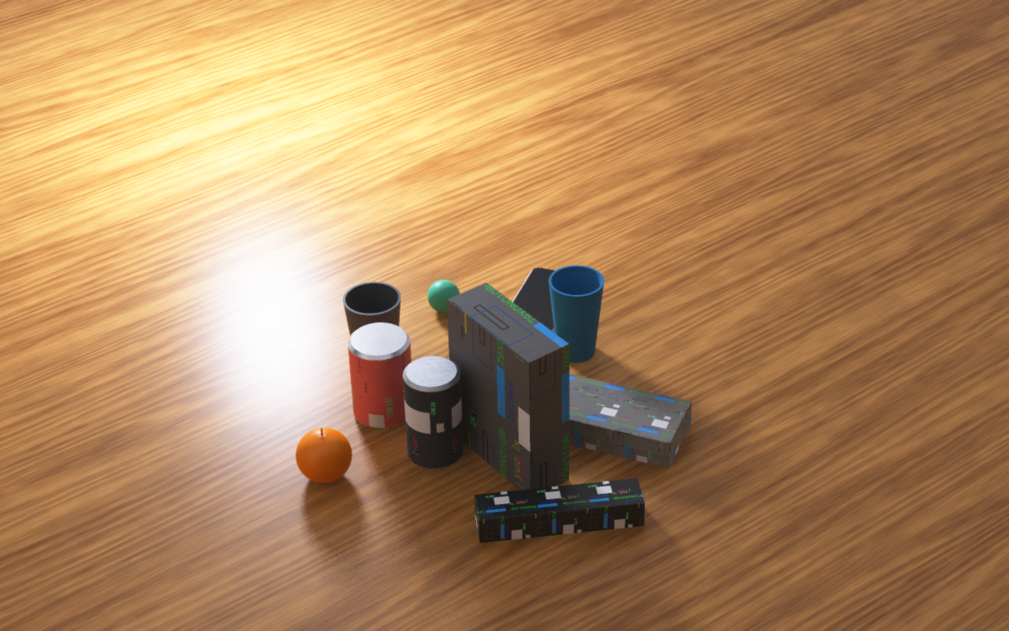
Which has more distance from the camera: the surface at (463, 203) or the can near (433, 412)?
The surface at (463, 203)
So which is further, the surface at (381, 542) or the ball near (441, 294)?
The ball near (441, 294)
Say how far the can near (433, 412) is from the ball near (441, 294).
1.0 feet
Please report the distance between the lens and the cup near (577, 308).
7.5 feet
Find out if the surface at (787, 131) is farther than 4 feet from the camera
Yep
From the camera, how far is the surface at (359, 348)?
7.2 feet
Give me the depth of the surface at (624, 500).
6.8 feet
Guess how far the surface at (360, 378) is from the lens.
7.2 feet
